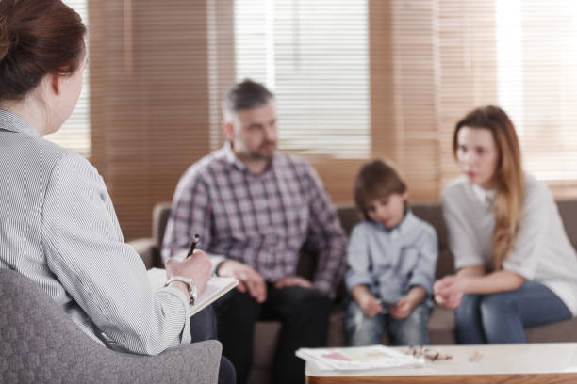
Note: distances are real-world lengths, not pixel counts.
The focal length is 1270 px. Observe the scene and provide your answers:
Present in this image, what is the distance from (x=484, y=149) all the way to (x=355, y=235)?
2.11ft

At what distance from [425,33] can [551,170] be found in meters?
0.91

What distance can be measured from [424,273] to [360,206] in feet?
1.40

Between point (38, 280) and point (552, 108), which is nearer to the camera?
point (38, 280)

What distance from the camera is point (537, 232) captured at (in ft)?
15.1

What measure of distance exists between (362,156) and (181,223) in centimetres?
144

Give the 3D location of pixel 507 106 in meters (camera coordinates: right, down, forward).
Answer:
(1.08, -0.42, 6.22)

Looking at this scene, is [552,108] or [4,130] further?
[552,108]

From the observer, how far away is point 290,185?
213 inches

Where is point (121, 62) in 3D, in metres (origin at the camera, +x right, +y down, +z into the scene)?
(-0.82, -0.63, 6.20)

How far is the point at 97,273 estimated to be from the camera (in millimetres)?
2039

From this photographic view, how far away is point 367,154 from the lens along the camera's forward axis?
20.5 feet

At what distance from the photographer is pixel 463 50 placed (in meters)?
6.21

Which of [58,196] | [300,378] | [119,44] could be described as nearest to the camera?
[58,196]

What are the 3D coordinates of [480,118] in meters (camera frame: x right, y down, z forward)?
(0.73, -0.28, 4.82)

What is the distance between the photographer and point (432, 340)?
15.0 feet

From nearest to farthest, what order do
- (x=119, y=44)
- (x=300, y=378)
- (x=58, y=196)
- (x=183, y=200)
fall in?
(x=58, y=196)
(x=300, y=378)
(x=183, y=200)
(x=119, y=44)

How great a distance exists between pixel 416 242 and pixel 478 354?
154 cm

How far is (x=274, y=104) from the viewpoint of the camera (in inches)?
206

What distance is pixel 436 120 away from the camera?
6.23 m

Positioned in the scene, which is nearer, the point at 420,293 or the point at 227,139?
the point at 420,293

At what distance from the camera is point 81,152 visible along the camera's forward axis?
20.6 ft

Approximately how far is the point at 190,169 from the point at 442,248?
118 centimetres
